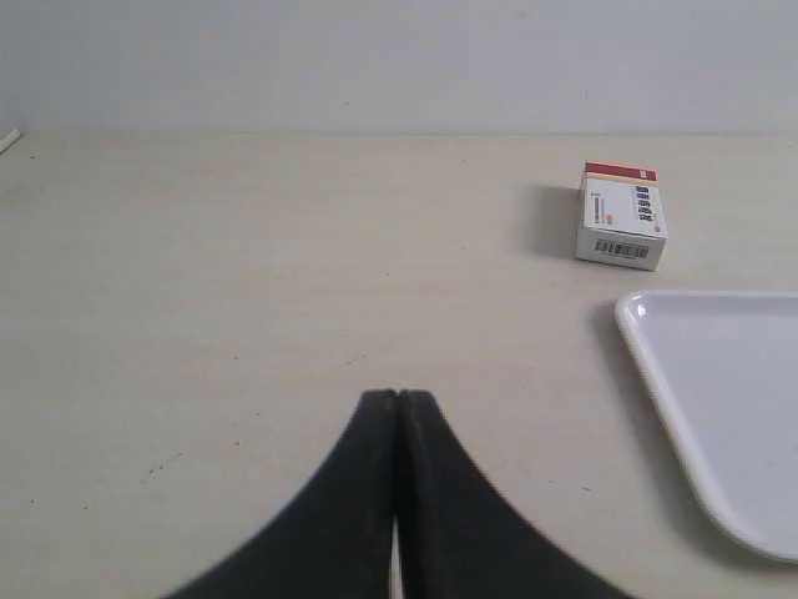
Q1. In which lateral direction, left or right, does the box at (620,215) sit relative to the gripper? Reply in plain English.
A1. Looks like right.

Q2. What is the depth value of the box? Reply in plain English.
A2. Approximately 47.0 cm.

